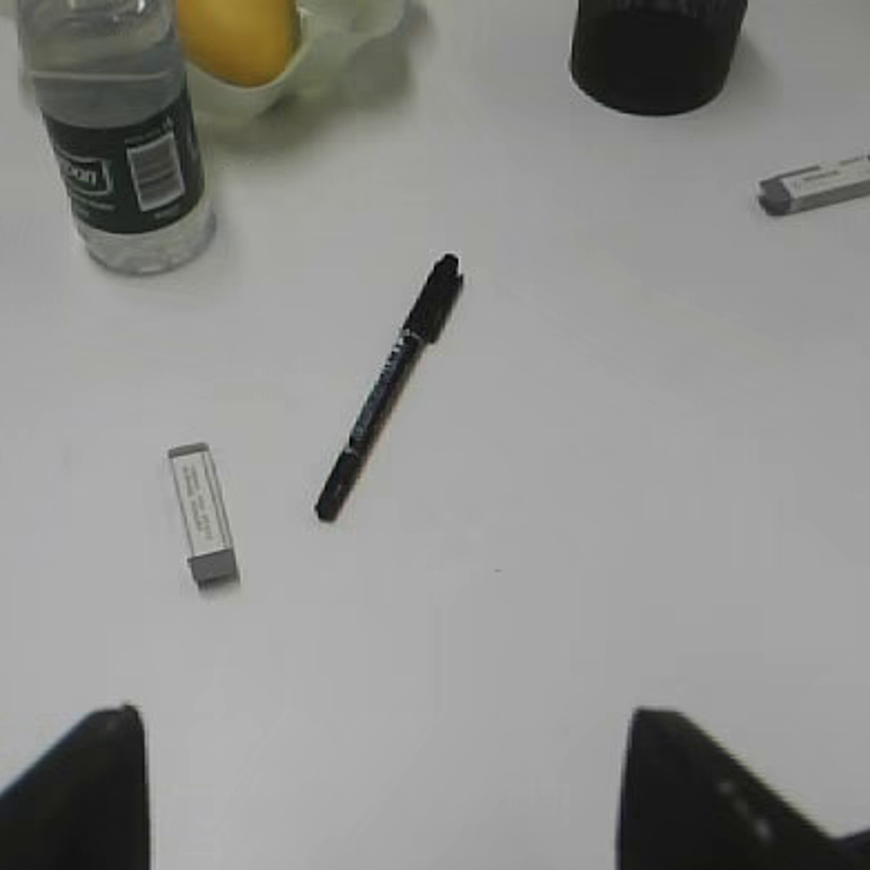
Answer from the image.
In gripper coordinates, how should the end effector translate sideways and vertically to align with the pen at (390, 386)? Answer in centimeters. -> right by 0.5 cm; down by 3.2 cm
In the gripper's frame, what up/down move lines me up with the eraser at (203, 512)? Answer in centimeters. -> down by 6.4 cm
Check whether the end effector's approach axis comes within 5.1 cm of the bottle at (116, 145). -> nope
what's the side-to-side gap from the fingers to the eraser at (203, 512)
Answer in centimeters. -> left by 6.0 cm
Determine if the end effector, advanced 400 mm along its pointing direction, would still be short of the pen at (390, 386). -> nope
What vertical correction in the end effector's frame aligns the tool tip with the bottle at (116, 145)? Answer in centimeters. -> up by 5.3 cm
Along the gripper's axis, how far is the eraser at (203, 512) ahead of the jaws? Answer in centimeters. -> about 25.3 cm
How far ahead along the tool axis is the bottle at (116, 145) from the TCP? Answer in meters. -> about 0.328 m
